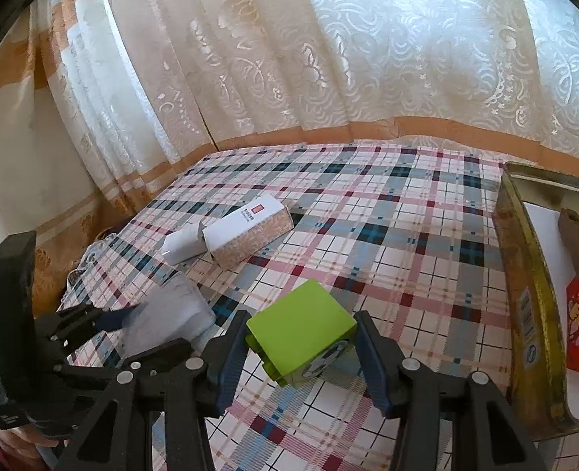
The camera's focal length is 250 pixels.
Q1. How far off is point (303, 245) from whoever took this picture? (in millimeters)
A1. Close to 208 mm.

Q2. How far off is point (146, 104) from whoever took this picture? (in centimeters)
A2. Roughly 44.4 cm.

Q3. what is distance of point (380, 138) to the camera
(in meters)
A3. 0.318 m.

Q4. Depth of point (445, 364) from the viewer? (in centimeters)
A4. Around 10.3 cm.

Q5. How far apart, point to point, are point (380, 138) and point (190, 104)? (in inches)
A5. Approximately 15.2 in.

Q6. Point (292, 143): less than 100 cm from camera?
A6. Yes.

